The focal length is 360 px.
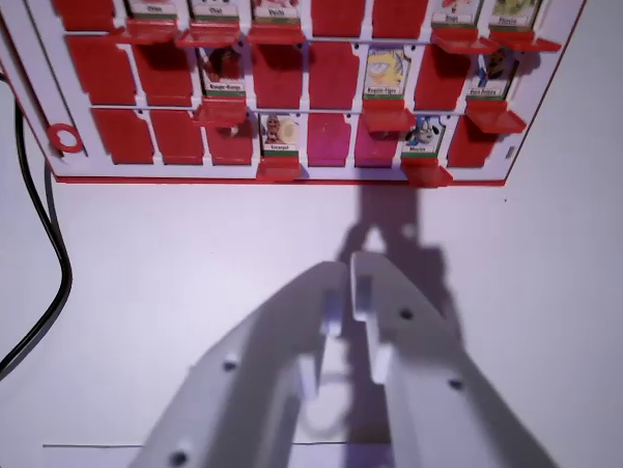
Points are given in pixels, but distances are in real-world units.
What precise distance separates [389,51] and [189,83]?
0.115 metres

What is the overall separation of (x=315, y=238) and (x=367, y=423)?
13.1cm

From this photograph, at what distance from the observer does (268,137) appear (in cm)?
23.4

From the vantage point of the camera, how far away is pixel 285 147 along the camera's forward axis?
0.239m

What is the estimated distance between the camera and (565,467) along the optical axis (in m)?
0.252

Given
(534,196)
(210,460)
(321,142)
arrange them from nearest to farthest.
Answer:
(210,460), (321,142), (534,196)

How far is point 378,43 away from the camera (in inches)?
7.74

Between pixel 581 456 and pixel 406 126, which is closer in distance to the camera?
pixel 406 126

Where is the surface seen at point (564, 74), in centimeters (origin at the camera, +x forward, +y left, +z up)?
(27.9, -19.8, 12.5)

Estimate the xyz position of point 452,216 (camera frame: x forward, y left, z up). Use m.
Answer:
(0.264, -0.103, 0.013)

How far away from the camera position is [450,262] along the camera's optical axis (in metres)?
0.261

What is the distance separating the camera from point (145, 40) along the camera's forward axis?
0.543ft

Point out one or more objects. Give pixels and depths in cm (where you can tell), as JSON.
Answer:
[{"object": "open picture card", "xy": [278, 135], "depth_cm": 23.3}, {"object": "black cable", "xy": [57, 246]}, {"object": "bare white table", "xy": [183, 257], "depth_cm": 25.0}, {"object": "red-and-white game board", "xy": [288, 81], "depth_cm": 20.8}]

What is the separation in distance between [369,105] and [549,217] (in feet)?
0.536

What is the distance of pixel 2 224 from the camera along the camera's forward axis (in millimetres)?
242

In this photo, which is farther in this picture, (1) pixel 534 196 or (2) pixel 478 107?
(1) pixel 534 196

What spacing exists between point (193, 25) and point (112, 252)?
15.6 cm

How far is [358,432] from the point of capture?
0.814 ft
